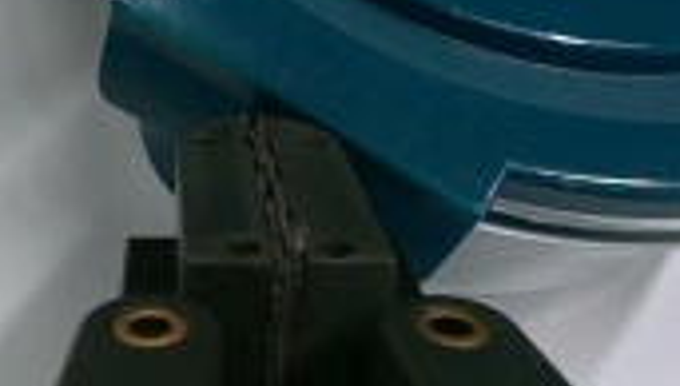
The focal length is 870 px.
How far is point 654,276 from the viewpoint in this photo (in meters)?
0.18

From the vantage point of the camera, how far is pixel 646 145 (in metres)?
0.10

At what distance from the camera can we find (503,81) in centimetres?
10.1

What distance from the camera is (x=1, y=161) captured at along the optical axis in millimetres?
159

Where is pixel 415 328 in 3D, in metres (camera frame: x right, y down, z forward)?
(0.006, 0.011, 0.075)

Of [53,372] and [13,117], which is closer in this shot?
[53,372]

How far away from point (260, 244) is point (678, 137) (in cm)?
5.0

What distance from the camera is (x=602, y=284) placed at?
0.588 ft

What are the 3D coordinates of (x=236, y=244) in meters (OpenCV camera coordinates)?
(-0.009, 0.005, 0.077)

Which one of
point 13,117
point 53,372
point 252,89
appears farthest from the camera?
point 13,117

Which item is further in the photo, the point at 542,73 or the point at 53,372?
the point at 53,372

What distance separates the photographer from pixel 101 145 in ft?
0.55

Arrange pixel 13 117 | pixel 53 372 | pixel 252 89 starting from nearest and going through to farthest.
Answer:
pixel 252 89 → pixel 53 372 → pixel 13 117

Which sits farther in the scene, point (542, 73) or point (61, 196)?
point (61, 196)

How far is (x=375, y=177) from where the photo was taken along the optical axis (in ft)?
0.30

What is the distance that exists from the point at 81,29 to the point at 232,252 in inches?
4.67

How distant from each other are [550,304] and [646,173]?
0.08 m

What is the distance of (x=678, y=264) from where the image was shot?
0.19 metres

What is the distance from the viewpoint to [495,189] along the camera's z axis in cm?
9.2

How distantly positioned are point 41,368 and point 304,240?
0.281ft

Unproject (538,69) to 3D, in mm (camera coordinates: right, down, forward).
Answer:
(22, -14, 103)

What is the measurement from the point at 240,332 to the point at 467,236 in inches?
1.06
